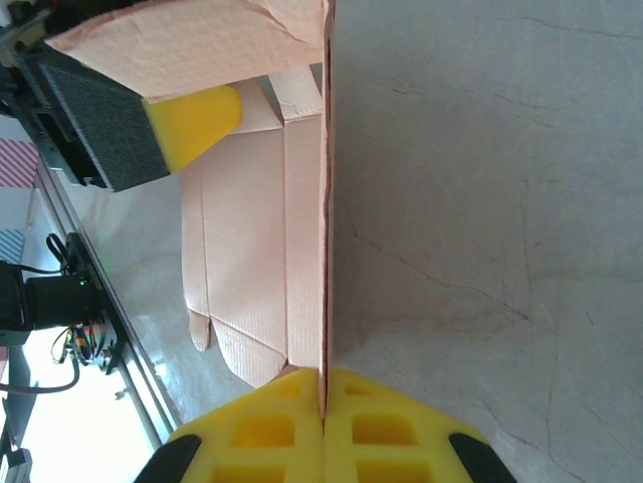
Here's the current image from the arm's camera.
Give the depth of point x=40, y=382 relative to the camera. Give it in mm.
629
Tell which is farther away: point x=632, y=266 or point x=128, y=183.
point x=128, y=183
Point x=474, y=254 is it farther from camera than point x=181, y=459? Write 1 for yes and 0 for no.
1
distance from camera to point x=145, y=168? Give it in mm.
164
